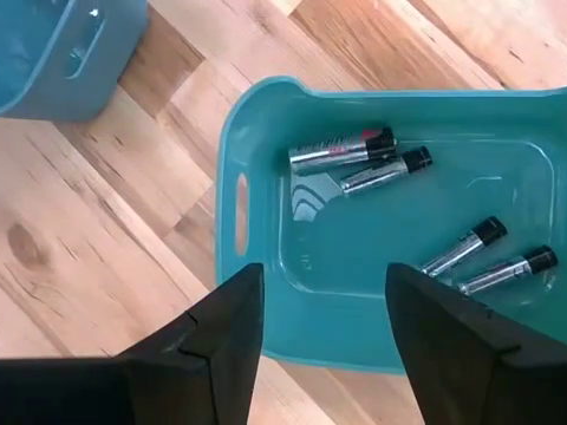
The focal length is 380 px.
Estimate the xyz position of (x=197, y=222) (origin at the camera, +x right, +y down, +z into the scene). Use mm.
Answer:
(-46, 5, 207)

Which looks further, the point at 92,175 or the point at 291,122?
the point at 92,175

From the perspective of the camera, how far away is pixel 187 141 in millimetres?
207

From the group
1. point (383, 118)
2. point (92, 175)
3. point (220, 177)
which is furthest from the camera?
point (92, 175)

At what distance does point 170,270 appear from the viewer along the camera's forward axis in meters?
0.211

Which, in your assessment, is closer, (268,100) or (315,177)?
(268,100)

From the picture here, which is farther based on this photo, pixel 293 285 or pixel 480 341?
pixel 293 285

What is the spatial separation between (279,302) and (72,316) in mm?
128

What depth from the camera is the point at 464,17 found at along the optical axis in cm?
17.8

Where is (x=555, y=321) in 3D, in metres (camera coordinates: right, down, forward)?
(0.117, 0.047, 0.159)

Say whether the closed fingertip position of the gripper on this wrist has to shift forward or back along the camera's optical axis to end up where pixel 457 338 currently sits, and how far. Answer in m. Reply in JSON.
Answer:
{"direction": "back", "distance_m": 0.041}

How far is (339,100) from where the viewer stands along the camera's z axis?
0.150 metres

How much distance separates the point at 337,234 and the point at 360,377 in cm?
7.4

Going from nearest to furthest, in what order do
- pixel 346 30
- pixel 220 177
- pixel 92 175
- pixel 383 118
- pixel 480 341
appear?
1. pixel 480 341
2. pixel 220 177
3. pixel 383 118
4. pixel 346 30
5. pixel 92 175

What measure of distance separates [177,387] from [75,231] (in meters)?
0.205

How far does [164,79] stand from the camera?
0.209 meters

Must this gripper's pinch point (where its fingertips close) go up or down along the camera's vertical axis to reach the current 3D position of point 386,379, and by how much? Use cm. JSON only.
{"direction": "down", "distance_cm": 6.6}

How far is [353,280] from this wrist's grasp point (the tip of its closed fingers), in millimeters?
84

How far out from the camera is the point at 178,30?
206mm

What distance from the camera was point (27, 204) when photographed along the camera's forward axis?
0.227 m

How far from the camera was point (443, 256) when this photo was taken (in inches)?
6.96

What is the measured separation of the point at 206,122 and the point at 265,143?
0.055 metres

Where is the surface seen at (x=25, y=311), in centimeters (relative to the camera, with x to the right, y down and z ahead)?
(-15.3, 5.8, 23.0)

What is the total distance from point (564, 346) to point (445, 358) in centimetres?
2.0

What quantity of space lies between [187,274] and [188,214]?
0.033 metres

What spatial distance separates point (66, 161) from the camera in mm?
222

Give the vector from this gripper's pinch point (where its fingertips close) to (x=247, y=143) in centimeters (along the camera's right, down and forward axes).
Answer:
(-2.8, -4.6, 4.4)
